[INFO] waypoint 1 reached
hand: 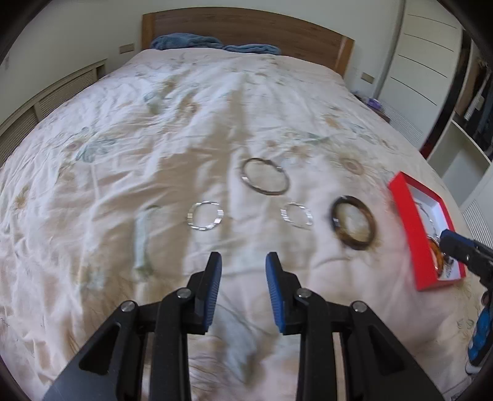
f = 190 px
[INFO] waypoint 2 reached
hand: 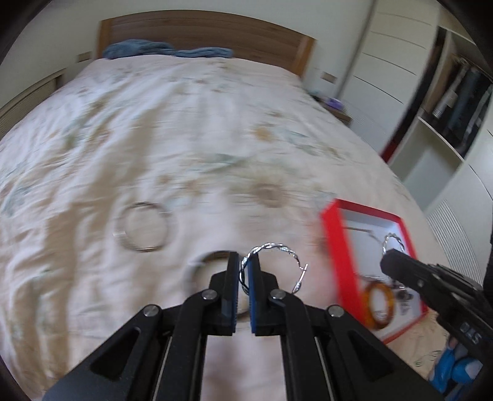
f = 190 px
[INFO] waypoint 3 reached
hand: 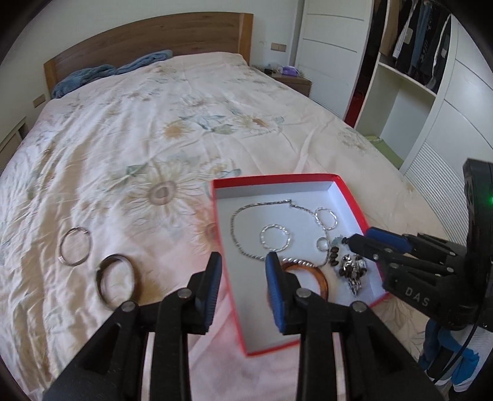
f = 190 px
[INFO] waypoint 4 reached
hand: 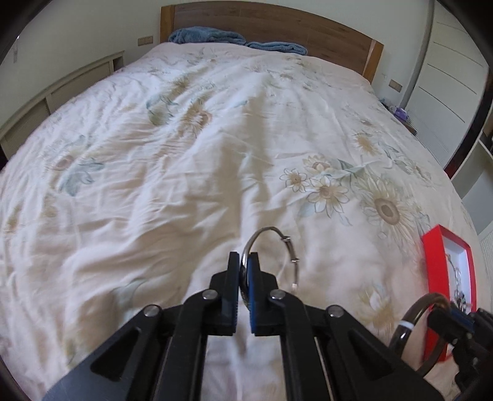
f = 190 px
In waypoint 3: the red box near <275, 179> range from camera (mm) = 260
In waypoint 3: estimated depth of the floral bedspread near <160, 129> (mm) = 391
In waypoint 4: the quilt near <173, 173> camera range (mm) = 189
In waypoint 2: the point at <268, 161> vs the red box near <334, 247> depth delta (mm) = 111
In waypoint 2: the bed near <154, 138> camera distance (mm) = 308
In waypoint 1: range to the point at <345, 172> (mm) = 278
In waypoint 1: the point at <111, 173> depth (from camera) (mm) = 196
